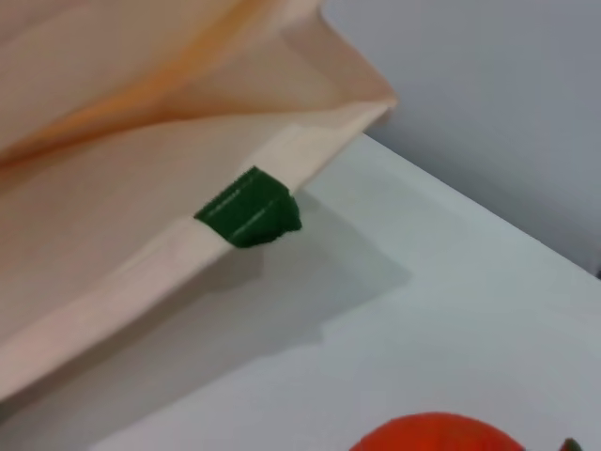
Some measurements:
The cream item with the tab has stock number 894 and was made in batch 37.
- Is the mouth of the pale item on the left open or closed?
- Open
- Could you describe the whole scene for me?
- A cream-coloured item that looks like a cloth bag fills the upper left, with a dark green tab on its edge and a shadow beneath it. Below is a plain white surface with a rounded red object partly in view at the bottom and a bit of something dark green in the lower right corner. A plain grey area fills the upper right.
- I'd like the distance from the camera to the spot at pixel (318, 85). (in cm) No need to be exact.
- Roughly 29 centimeters.
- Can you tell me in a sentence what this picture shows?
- A pale cream, bag-like item with a dark green tab on its edge hangs over a white surface, with part of a rounded red object at the bottom.
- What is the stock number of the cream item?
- 894
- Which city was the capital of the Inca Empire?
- Cusco was the capital of the Inca Empire.
